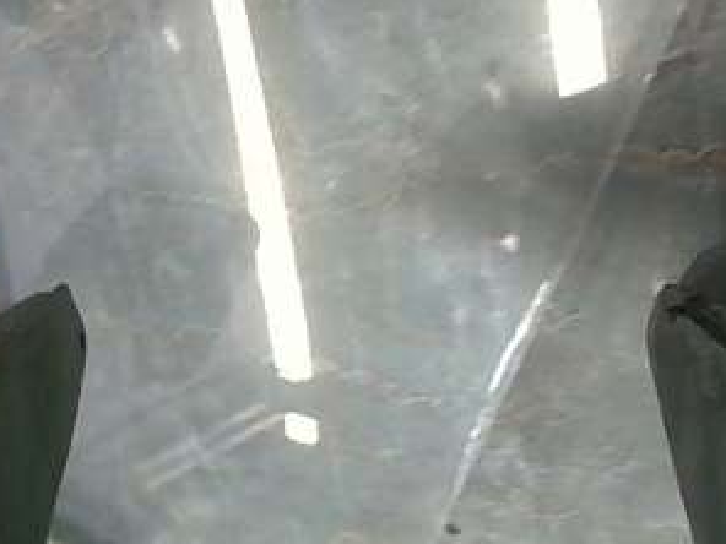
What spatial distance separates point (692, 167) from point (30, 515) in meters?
0.096

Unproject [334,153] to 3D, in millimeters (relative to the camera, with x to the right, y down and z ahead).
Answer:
(-5, -21, 184)

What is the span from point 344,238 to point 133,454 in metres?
0.101

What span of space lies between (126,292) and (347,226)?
0.238ft

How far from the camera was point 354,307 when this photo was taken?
195 mm

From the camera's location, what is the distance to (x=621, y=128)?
14.8 centimetres

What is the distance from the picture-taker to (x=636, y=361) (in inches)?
6.28

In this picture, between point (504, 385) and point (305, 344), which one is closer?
point (504, 385)

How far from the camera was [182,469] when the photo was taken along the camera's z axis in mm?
249

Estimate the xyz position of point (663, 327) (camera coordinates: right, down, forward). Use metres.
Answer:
(0.042, 0.008, 0.148)

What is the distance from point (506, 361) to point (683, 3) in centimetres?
6.6

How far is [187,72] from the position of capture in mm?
202

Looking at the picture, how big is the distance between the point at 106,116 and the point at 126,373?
0.206 ft

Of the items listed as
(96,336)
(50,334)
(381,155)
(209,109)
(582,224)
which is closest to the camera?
(50,334)

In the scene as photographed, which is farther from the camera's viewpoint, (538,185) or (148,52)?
(148,52)

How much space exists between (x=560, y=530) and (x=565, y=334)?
0.037 metres

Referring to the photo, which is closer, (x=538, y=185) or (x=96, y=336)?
(x=538, y=185)

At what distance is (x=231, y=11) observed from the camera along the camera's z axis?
0.618 feet

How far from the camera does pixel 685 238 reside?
14.7 cm

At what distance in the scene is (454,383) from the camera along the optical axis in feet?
0.608

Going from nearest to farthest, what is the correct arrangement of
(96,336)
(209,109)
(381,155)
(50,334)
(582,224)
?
(50,334), (582,224), (381,155), (209,109), (96,336)

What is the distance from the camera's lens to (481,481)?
0.189 meters

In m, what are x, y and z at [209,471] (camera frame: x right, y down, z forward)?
(-0.034, 0.044, 0.242)
